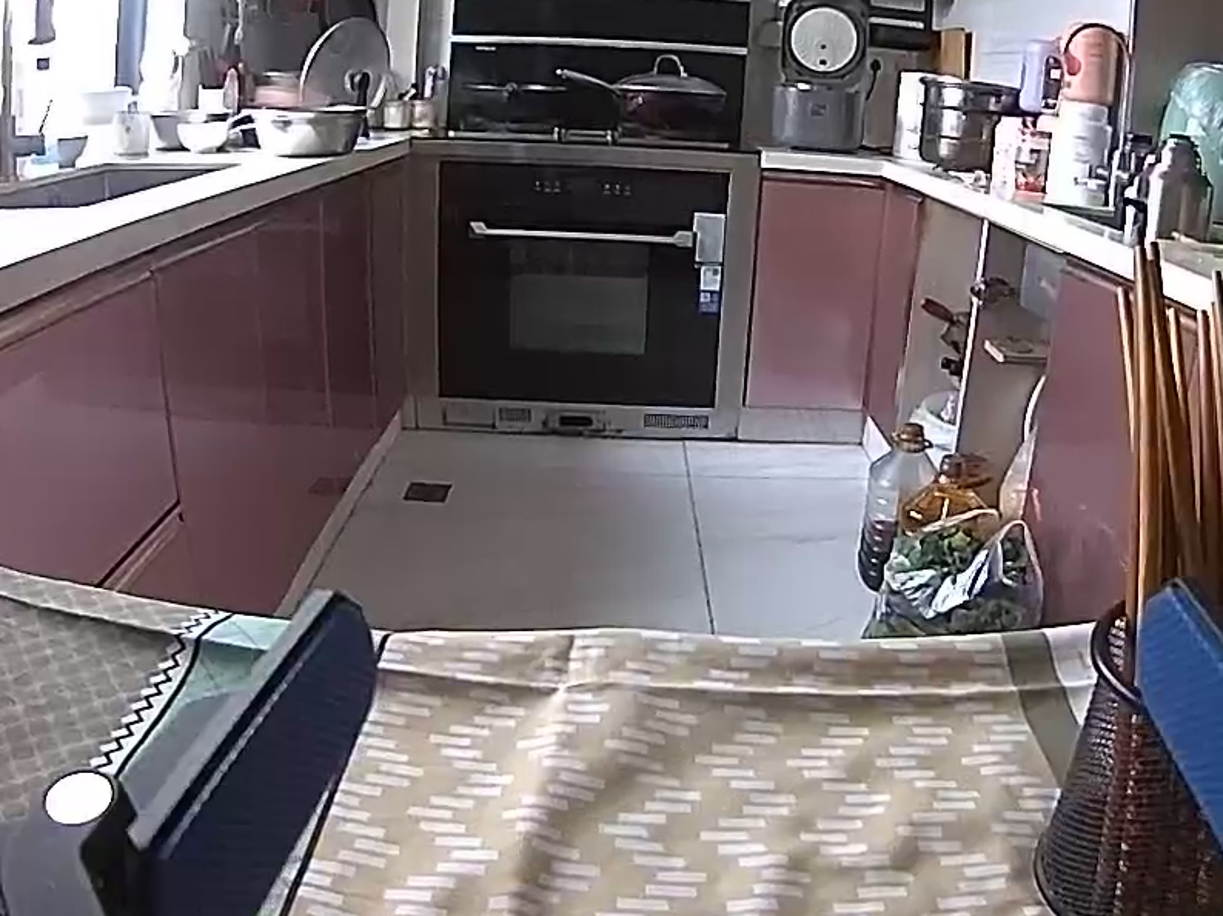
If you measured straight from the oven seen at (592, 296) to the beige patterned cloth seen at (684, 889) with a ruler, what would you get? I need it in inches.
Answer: 88.7 inches
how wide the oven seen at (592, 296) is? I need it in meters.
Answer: 0.822 meters
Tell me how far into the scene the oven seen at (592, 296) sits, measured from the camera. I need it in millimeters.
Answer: 2469 millimeters
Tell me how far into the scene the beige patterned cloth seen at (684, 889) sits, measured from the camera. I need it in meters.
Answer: 0.269 meters
